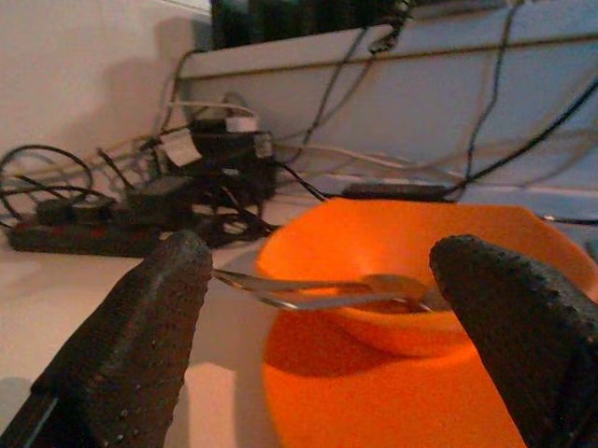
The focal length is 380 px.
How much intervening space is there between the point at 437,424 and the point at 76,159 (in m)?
0.56

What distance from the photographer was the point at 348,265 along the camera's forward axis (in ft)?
0.97

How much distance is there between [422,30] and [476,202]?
8.88 inches

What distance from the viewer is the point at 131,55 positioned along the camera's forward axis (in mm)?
632

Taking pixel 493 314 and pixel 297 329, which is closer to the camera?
pixel 493 314

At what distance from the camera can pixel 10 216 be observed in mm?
514

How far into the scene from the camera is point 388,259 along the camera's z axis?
1.006 ft

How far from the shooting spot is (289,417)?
0.584 ft

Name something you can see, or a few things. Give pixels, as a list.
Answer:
- bowl (397, 241)

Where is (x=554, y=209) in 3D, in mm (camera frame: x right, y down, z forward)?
(306, -19, 445)

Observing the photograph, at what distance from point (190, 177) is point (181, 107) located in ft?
0.96

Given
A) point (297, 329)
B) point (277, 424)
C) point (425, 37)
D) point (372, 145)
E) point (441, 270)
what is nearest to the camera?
point (441, 270)

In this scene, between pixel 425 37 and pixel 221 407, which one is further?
pixel 425 37

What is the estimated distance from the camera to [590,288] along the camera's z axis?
0.18m

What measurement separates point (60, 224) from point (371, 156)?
1.368 ft

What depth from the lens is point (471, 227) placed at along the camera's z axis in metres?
0.30

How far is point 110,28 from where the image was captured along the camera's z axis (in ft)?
1.97

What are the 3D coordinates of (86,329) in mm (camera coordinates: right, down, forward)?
(-36, 18, 63)
